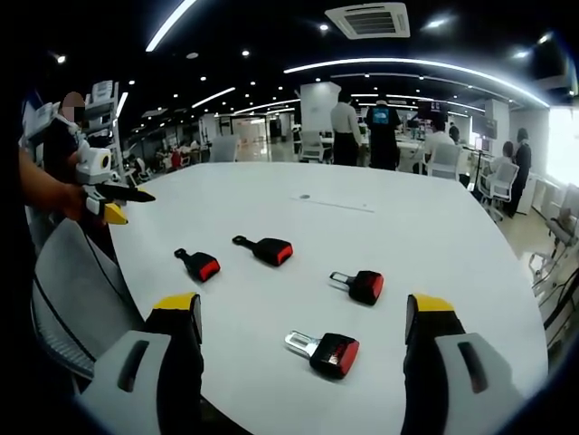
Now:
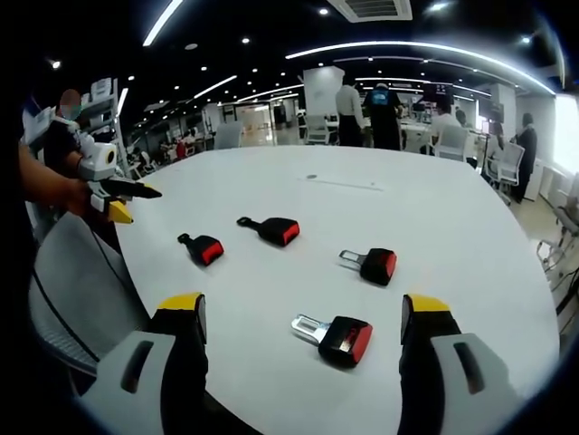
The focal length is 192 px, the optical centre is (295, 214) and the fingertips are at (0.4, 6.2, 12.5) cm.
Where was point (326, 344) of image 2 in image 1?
[316, 358]
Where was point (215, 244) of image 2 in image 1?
[212, 261]
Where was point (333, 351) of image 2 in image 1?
[323, 363]
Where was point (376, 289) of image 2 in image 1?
[364, 309]
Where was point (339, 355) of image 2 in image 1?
[329, 368]
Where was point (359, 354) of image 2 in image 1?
[347, 367]
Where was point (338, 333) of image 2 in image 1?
[328, 348]
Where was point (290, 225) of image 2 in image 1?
[284, 246]
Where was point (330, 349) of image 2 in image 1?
[320, 362]
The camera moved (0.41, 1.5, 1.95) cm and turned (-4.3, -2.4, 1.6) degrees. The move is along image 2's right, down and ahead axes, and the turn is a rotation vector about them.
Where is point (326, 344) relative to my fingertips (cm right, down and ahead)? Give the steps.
In image 1: (316, 358)
Lens distortion: too large to triangulate
Depth by eye ~ 15.9 cm
Right of the camera ~ 3.1 cm
Down from the camera ~ 13.1 cm
From the fingertips = (right, down, depth) - fingertips = (3.1, 13.1, 15.9) - (0.4, 6.2, 12.5) = (2.7, 6.9, 3.4) cm
Would the fingertips close on that exact spot? no
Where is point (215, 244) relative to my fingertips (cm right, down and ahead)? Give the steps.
In image 1: (212, 261)
Lens distortion: small
Corrected for the turn = (212, 261) rotated by (4.3, 2.4, -1.6) degrees = (224, 247)
Shift in x = 224 - 215 = 9 px, too small to triangulate
Depth by eye ~ 33.0 cm
Right of the camera ~ -14.7 cm
Down from the camera ~ 5.5 cm
From the fingertips = (right, down, depth) - fingertips = (-14.7, 5.5, 33.0) - (0.4, 6.2, 12.5) = (-15.1, -0.7, 20.5) cm
Would the fingertips close on that exact spot? no
